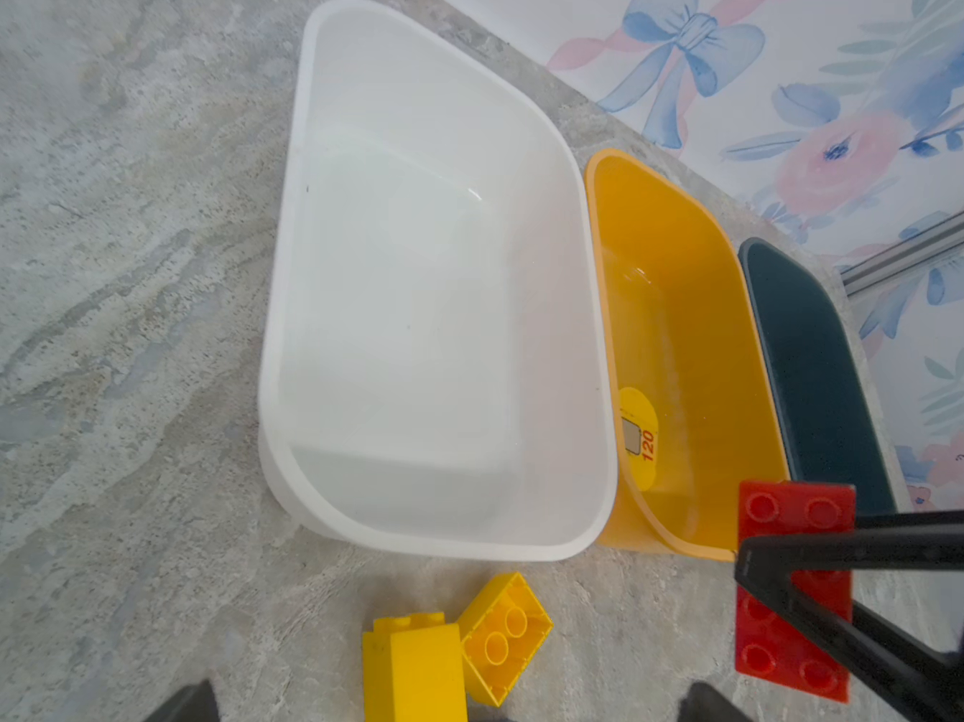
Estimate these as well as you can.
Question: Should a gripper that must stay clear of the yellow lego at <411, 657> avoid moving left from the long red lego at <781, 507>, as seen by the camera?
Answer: yes

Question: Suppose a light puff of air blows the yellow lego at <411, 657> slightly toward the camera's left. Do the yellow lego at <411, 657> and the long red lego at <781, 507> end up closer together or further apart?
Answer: further apart

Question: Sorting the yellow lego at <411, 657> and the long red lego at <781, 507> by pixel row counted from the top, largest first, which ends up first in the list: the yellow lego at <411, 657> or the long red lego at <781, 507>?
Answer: the yellow lego

